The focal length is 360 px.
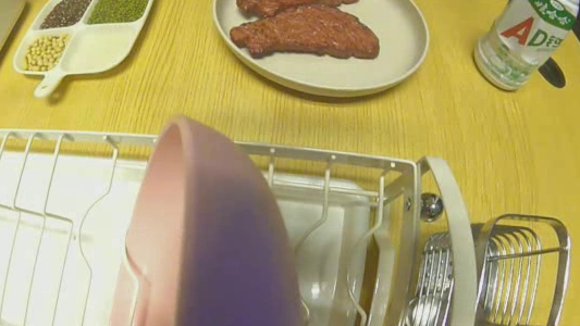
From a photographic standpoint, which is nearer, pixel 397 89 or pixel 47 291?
pixel 47 291

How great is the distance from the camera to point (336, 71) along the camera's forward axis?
30.0 centimetres

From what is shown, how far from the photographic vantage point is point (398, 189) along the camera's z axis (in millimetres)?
210

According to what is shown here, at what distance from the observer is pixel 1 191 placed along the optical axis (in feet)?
0.80

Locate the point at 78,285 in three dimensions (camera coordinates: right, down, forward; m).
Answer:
(-0.153, 0.105, 0.217)

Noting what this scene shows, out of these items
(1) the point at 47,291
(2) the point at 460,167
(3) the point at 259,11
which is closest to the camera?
(1) the point at 47,291

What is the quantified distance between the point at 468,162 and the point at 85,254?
318 mm

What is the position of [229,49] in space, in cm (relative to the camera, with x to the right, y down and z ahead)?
(-5.0, -12.2, 31.5)

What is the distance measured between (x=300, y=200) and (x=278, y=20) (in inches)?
7.53

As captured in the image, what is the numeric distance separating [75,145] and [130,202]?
0.09 meters

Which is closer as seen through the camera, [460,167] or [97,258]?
[97,258]

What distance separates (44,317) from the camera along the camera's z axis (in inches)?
7.97

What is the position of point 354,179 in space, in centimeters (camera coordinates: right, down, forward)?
(4.8, 1.3, 26.2)

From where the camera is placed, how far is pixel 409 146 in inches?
10.89

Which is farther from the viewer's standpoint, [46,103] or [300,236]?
[46,103]

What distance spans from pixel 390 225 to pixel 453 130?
11.5cm

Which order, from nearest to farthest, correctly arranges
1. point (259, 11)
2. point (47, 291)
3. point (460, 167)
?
point (47, 291)
point (460, 167)
point (259, 11)

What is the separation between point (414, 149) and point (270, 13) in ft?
0.62

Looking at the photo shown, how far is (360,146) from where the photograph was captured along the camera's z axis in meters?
0.28

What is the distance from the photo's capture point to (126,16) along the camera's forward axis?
326 millimetres

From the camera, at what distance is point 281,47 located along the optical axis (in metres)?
0.30

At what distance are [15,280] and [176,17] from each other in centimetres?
33.7

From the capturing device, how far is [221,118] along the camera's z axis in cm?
28.2
